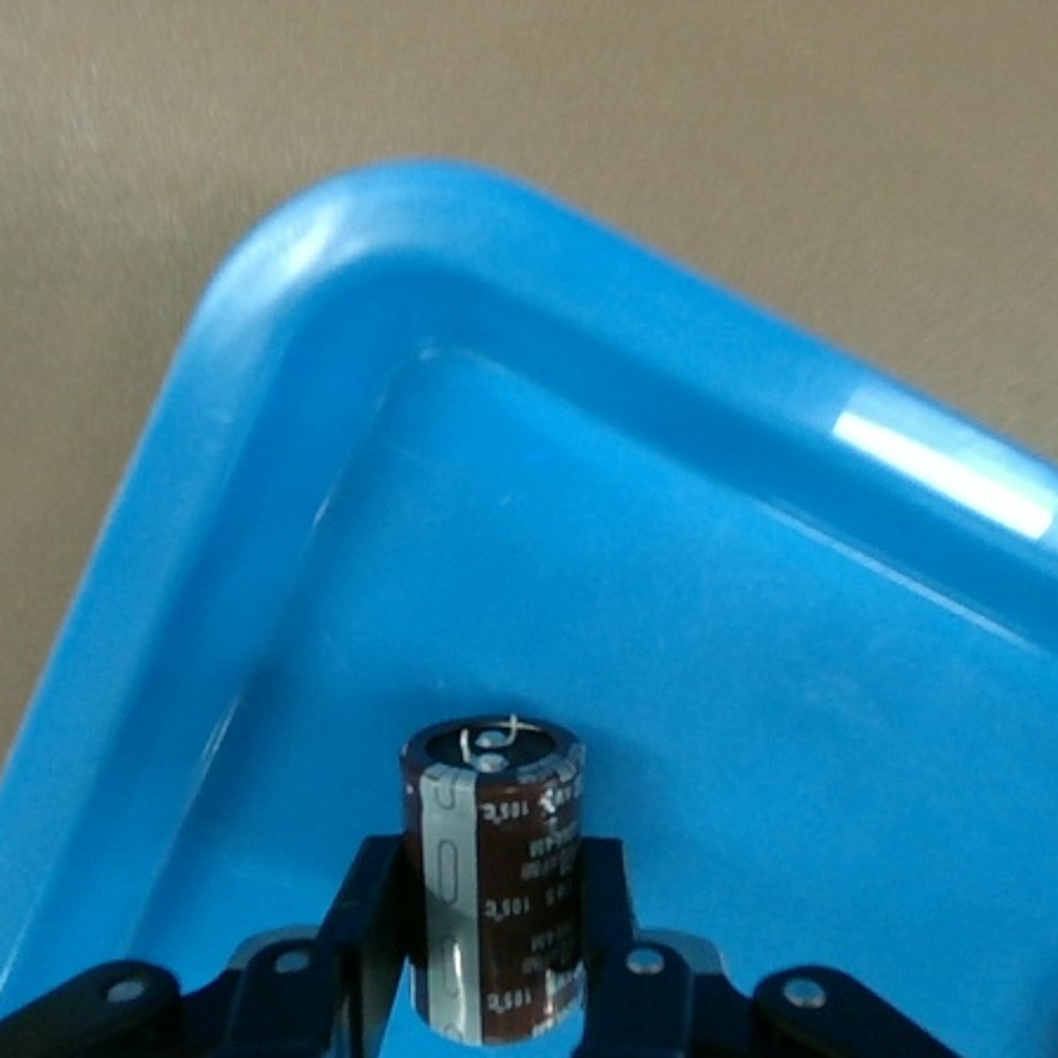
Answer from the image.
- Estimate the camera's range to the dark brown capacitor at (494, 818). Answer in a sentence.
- Seen from the camera, the dark brown capacitor at (494, 818) lies at a depth of 139 mm.
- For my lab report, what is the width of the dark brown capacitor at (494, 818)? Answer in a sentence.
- The breadth of the dark brown capacitor at (494, 818) is about 26 mm.
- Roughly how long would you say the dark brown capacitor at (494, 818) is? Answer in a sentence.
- Lengthwise, the dark brown capacitor at (494, 818) comes in at around 53 mm.
